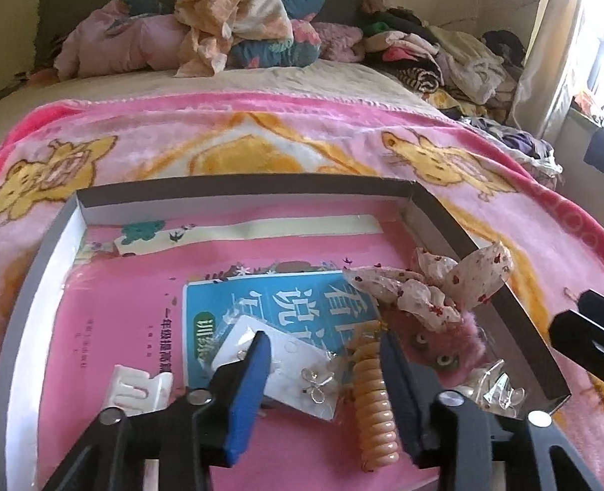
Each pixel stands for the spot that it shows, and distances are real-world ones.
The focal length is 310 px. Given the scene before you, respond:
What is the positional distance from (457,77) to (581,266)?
142.5 centimetres

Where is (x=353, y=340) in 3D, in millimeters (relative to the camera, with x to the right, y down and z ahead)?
(27, 50, 156)

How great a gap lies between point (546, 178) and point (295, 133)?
1.181 m

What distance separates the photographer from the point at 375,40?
1.290 meters

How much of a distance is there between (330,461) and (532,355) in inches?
5.47

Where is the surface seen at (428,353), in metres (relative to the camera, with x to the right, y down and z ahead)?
(0.074, 0.063, 0.163)

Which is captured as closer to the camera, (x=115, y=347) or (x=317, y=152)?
(x=115, y=347)

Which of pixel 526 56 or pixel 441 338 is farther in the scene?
pixel 526 56

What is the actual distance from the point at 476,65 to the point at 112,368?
1792 millimetres

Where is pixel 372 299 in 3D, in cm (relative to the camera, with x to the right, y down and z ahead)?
(4.6, 3.6, 19.8)

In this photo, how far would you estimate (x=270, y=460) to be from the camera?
0.116 metres

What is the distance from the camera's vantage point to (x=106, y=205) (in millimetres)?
211

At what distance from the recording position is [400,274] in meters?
0.183

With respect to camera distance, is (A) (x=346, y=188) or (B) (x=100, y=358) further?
(A) (x=346, y=188)

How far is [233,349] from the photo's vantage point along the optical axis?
0.144 metres

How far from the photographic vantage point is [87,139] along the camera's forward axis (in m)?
0.349

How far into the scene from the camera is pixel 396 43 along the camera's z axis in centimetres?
121.5

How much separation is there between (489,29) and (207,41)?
6.226ft

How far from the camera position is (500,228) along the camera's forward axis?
301 millimetres

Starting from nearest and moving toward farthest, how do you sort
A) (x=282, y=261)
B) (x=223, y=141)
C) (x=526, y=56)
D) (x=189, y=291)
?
(x=189, y=291)
(x=282, y=261)
(x=223, y=141)
(x=526, y=56)

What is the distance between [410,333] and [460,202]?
0.729 ft

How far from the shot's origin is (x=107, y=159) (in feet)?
1.006

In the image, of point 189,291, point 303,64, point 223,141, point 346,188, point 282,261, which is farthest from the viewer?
point 303,64
